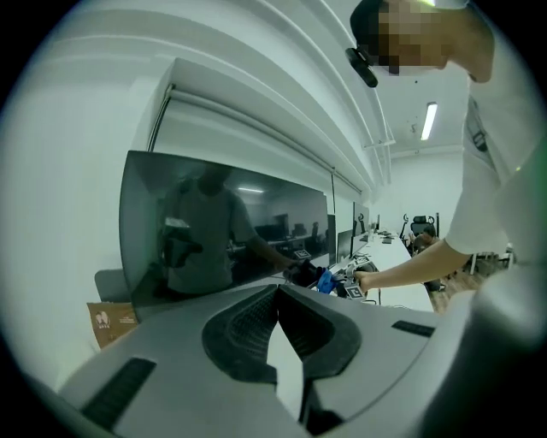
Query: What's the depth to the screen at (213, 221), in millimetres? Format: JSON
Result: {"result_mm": 232}
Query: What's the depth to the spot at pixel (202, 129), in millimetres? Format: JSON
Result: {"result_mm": 535}
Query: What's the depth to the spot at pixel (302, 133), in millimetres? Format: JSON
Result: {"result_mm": 905}
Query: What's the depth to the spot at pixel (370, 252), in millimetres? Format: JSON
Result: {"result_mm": 1132}
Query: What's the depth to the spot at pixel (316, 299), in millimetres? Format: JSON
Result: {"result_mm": 79}
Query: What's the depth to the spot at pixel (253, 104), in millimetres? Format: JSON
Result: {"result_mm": 612}
